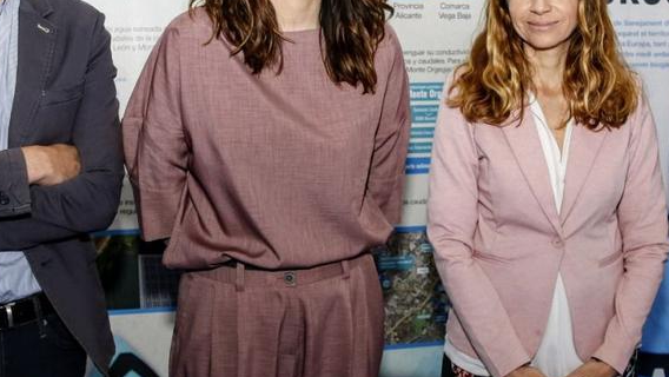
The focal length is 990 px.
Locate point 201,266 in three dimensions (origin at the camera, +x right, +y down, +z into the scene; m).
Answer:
(-0.25, 0.15, 1.87)

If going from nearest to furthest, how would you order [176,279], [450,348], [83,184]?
[83,184], [450,348], [176,279]

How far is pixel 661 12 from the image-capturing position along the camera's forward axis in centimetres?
313

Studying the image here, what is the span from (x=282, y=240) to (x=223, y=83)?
0.31 m

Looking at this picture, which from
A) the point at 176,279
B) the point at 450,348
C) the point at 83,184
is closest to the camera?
the point at 83,184

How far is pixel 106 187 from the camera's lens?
181 cm

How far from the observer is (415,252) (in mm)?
3212

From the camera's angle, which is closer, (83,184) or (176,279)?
(83,184)

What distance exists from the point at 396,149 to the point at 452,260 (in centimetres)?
26

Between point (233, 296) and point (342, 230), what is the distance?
236mm

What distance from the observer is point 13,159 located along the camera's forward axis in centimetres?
167

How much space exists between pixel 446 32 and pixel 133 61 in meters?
0.98

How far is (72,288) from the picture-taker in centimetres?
180

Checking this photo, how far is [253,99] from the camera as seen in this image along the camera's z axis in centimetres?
181

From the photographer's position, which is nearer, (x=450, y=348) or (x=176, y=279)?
(x=450, y=348)

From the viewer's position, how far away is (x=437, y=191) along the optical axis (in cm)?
207

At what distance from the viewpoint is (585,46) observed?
6.81 feet

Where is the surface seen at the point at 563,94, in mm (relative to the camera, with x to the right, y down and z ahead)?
(487, -199, 2081)

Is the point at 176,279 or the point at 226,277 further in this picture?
the point at 176,279

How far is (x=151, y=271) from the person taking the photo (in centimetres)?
303

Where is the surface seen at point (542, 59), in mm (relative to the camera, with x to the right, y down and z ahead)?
(447, -277, 2105)

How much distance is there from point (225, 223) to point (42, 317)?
365mm

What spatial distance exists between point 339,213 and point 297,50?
1.05 ft
